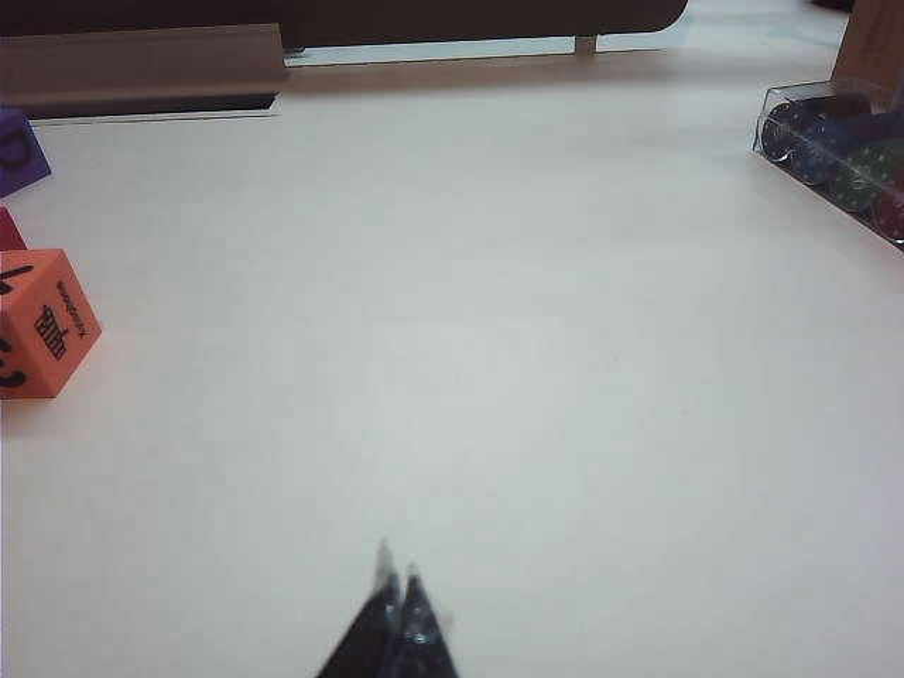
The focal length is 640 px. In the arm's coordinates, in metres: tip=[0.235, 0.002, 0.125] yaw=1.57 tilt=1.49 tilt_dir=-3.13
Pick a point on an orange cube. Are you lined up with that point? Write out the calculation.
Orange cube: at (44, 322)
Spot straight below the gripper: below the picture
Error right in the picture ~ -0.190 m
Error up in the picture ~ 0.183 m
Picture right, in the arm's axes = (cos(yaw), sin(yaw)) = (cos(1.57), sin(1.57)) = (0.001, 1.000)
Picture up, in the arm's axes = (-sin(yaw), cos(yaw)) = (-1.000, 0.001)
Move = error right * picture right + error up * picture up = -0.190 * (0.001, 1.000) + 0.183 * (-1.000, 0.001) = (-0.183, -0.190) m
Goal = tip + move = (0.235, 0.002) + (-0.183, -0.190) = (0.052, -0.188) m
Distance to move = sqrt((-0.183)**2 + (-0.190)**2) = 0.264 m
Lined up (within 0.02 m)? 0.264 >= 0.02, so no
